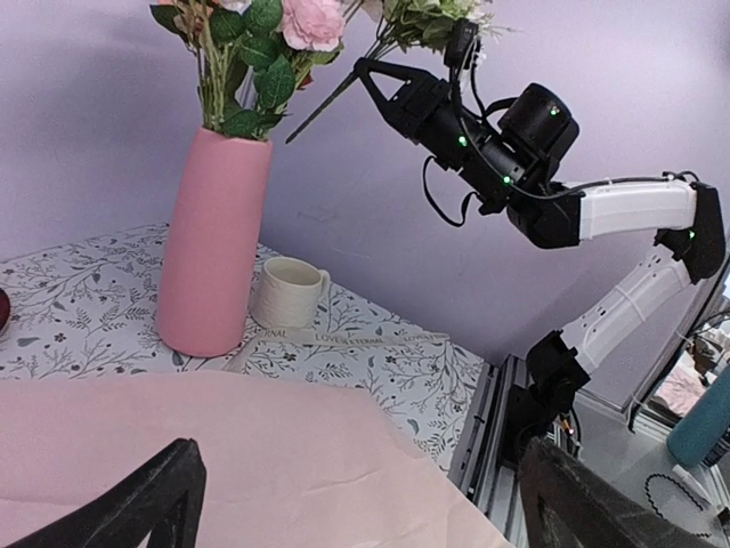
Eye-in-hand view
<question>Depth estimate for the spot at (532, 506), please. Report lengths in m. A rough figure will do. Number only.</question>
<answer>0.08</answer>
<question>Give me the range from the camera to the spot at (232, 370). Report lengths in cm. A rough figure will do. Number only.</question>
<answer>46</answer>
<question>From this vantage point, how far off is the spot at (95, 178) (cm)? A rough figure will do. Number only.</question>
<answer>56</answer>
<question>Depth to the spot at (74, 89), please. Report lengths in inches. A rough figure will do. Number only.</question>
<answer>18</answer>
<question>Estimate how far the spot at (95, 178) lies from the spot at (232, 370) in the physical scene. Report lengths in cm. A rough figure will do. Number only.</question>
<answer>43</answer>
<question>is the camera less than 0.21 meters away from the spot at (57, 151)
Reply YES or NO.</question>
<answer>NO</answer>
